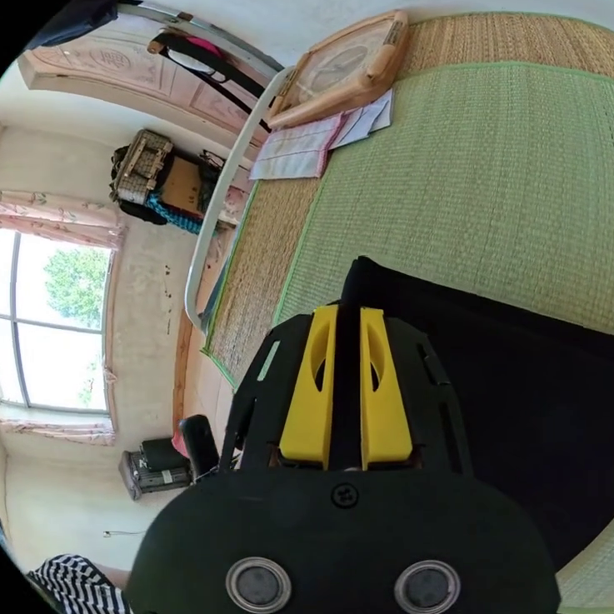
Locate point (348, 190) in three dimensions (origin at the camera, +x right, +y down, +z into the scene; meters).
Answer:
(0.059, -0.180, 0.331)

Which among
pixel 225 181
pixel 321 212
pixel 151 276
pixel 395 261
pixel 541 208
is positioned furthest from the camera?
pixel 151 276

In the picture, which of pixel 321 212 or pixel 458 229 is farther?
pixel 321 212

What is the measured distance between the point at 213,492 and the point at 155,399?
10.591 ft

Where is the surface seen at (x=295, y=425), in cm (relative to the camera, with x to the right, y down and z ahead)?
(-0.4, 3.5, 6.5)

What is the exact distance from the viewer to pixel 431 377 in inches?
2.85

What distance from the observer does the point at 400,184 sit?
0.265m

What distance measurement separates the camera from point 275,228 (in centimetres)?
46.5

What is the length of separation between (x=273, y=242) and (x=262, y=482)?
45.1 cm

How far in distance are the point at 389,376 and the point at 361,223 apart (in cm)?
27.3

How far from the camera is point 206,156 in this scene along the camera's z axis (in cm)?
149.5

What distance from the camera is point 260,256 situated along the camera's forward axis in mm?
492

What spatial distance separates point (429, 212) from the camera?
0.765 feet

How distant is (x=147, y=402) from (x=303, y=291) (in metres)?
3.067

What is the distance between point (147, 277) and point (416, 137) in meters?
2.574

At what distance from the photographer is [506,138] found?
0.522 ft

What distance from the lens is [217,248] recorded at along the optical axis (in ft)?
7.011

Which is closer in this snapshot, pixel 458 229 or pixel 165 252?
pixel 458 229

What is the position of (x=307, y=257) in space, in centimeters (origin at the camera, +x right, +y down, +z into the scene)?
(0.0, -8.2, 37.8)

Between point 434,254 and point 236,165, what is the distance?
557 millimetres

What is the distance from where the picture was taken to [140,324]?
2194 millimetres

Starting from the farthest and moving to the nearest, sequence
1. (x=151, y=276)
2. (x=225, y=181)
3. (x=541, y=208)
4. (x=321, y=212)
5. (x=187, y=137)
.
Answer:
1. (x=151, y=276)
2. (x=187, y=137)
3. (x=225, y=181)
4. (x=321, y=212)
5. (x=541, y=208)
